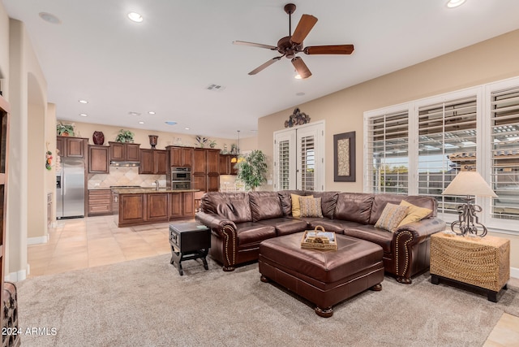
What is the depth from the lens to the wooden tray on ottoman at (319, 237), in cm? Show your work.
Edges: (300, 242), (337, 242)
Physical size across the view ≈ 38.2 cm
Size in the image = 337 - 300 = 37 px
Focal length ≈ 250 px
Depth = focal length · physical size / size in the image = 250 · 38.2 / 37 = 258.1 cm
